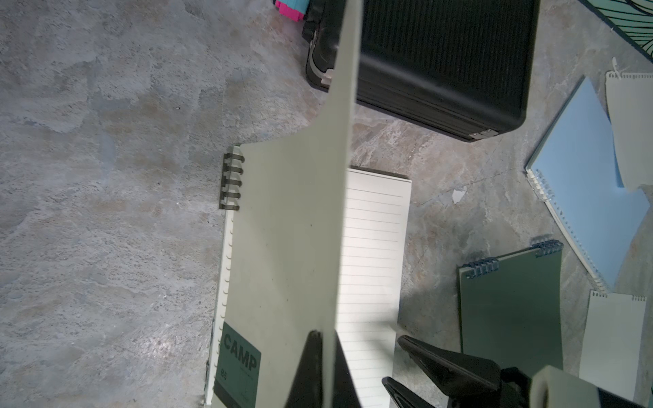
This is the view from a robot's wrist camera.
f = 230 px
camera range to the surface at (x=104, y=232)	17.1 centimeters
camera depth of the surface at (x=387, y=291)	24.6 centimeters
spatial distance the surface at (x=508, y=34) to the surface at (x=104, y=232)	37.0 centimeters
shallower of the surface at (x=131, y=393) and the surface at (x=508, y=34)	the surface at (x=131, y=393)
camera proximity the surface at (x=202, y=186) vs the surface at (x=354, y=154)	the surface at (x=202, y=186)
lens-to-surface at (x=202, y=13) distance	18.9 centimeters
